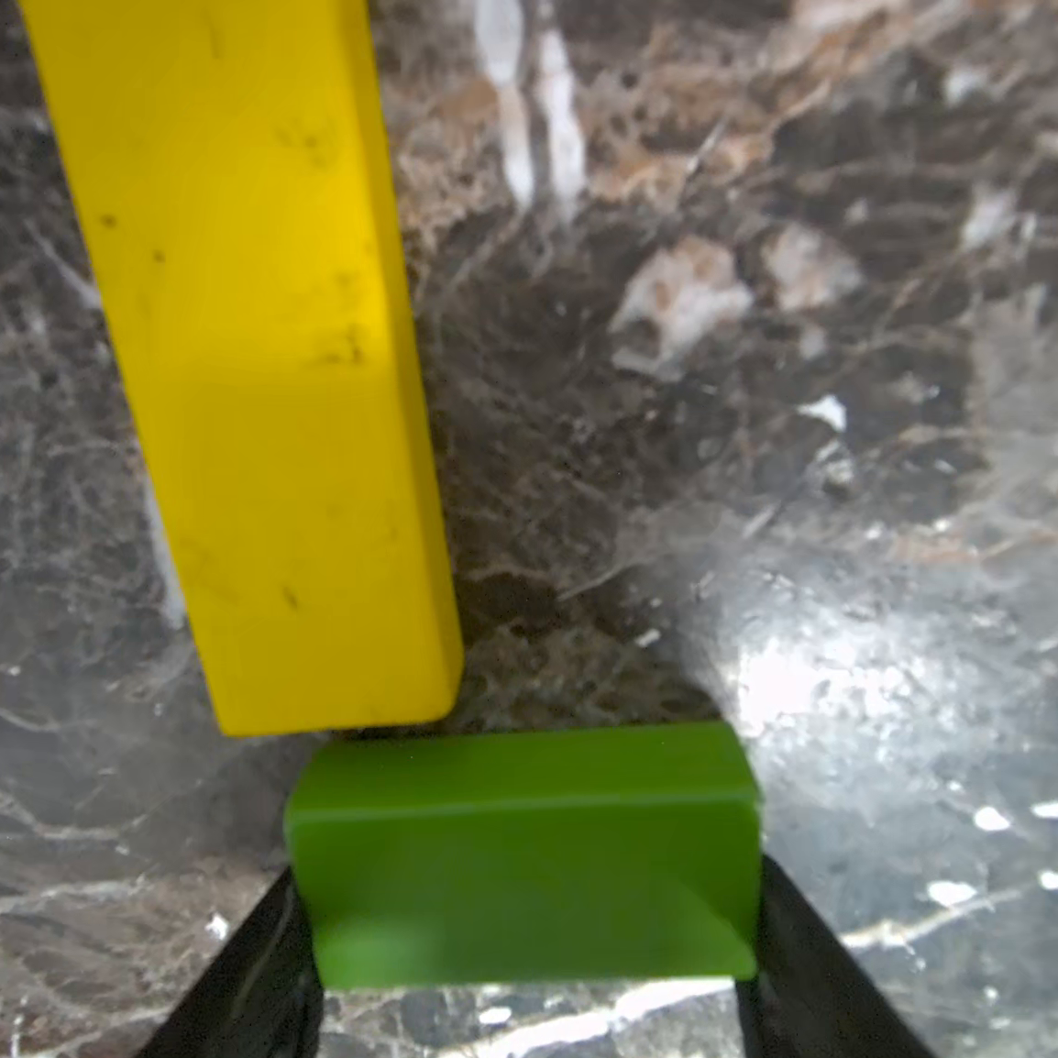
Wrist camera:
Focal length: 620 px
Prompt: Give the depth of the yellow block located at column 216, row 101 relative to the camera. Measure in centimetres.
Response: 5.7 centimetres

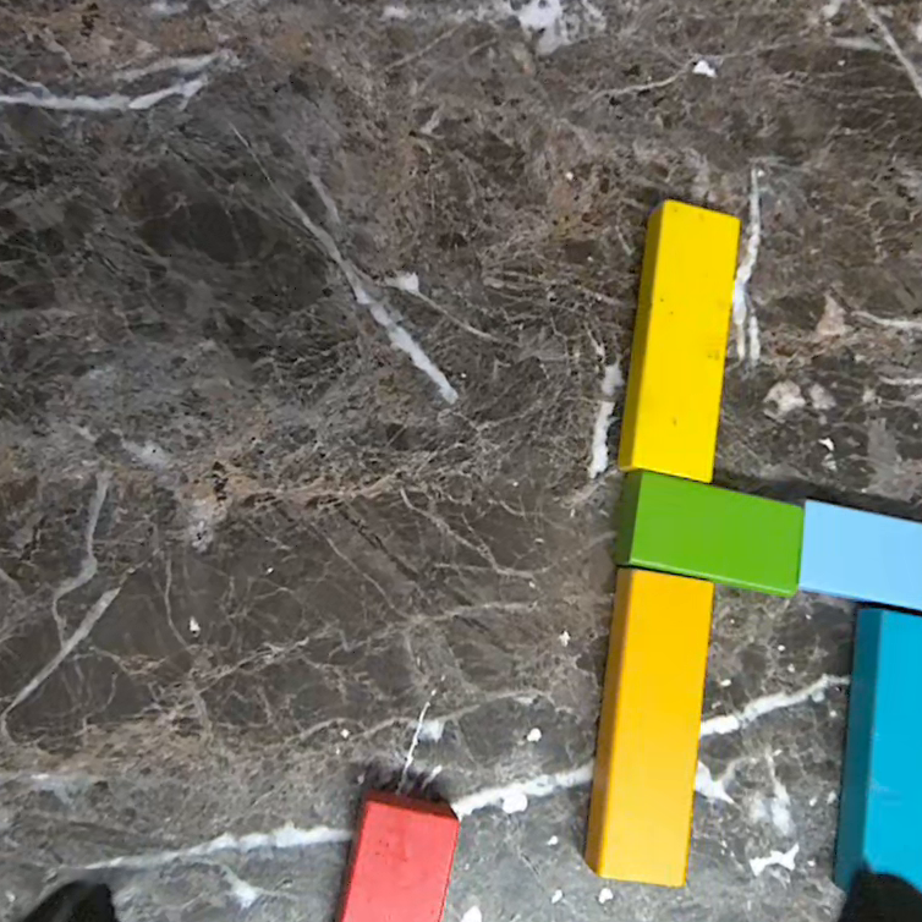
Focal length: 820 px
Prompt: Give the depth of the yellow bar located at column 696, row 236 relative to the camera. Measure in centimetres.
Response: 29.0 centimetres

